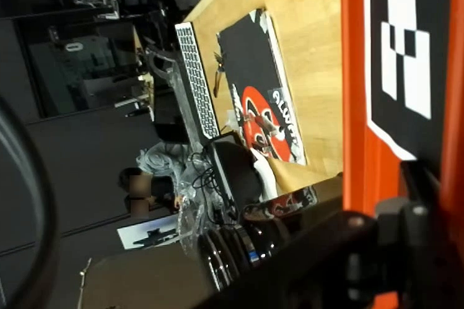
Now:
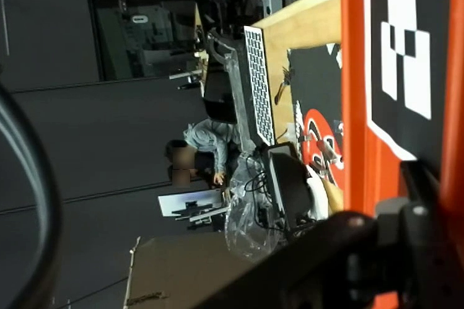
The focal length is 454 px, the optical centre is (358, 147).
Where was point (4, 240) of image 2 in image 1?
out of view
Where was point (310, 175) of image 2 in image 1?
[256, 158]
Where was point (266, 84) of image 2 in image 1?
[204, 79]
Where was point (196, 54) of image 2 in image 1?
[140, 77]
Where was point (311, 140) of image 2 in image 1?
[251, 119]
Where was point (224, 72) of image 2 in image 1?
[170, 89]
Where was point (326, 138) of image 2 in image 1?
[264, 112]
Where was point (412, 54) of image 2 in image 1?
moved
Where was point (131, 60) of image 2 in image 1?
[72, 94]
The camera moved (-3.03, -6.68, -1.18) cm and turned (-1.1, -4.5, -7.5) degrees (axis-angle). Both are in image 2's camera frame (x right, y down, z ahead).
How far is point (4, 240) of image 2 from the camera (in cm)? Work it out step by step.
In image 1: out of view, so can't triangulate
Depth ≈ 430.8 cm
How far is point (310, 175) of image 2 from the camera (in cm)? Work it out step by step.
In image 1: (256, 158)
Lens distortion: small
With the camera's turn undone = (256, 158) rotated by (1.1, 4.5, 7.5) degrees = (293, 138)
Shift in y = 138 − 175 = -37 px
Pixels from centre = 138 − 147 = -9 px
Depth = (focal length × move down − pixels from centre × move ahead) ÷ shift = (454 × (-6.68) − (-9) × (-1.18)) ÷ (-37) = (-3032.72 − 10.62) ÷ (-37) = -3043.34 ÷ (-37) = 82.3 cm
